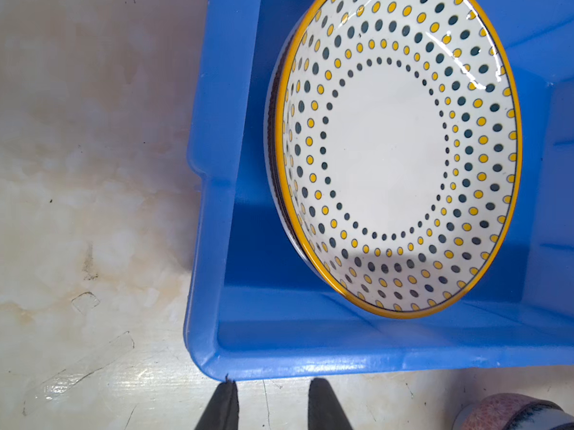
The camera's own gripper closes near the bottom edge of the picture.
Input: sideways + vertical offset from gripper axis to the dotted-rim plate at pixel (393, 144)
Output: Right by 9.1 centimetres, then up by 3.0 centimetres
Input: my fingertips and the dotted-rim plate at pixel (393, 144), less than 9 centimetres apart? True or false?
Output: False
